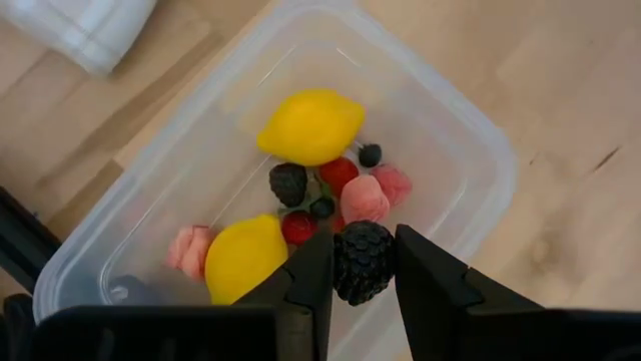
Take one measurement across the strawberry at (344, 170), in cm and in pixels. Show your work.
Physical size ≈ 2.0 cm
Endpoints: (327, 183), (354, 163)
Size in the image = √((354 - 327)² + (183 - 163)²) = 34 px
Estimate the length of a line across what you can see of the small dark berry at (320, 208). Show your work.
Physical size ≈ 1.5 cm
Endpoints: (312, 213), (333, 202)
Size in the image = √((333 - 312)² + (213 - 202)²) = 24 px
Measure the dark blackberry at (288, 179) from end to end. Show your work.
Physical size ≈ 2.7 cm
Endpoints: (288, 162), (288, 207)
Size in the image = 207 - 162 = 45 px
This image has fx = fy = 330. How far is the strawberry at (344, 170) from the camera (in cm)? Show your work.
Depth = focal length · physical size / size in the image = 330 · 2.0 / 34 = 19.4 cm
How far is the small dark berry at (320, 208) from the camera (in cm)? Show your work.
Depth = focal length · physical size / size in the image = 330 · 1.5 / 24 = 20.6 cm
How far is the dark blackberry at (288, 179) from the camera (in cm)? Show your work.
Depth = focal length · physical size / size in the image = 330 · 2.7 / 45 = 19.8 cm
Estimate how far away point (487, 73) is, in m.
0.226
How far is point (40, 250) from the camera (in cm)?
18.4
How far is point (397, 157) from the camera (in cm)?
21.9
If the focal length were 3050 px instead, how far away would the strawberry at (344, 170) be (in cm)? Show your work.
Depth = focal length · physical size / size in the image = 3050 · 2.0 / 34 = 179.4 cm
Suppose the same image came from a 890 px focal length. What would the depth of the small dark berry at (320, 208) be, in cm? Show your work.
Depth = focal length · physical size / size in the image = 890 · 1.5 / 24 = 55.6 cm
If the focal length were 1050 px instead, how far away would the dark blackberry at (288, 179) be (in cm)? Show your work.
Depth = focal length · physical size / size in the image = 1050 · 2.7 / 45 = 63.0 cm
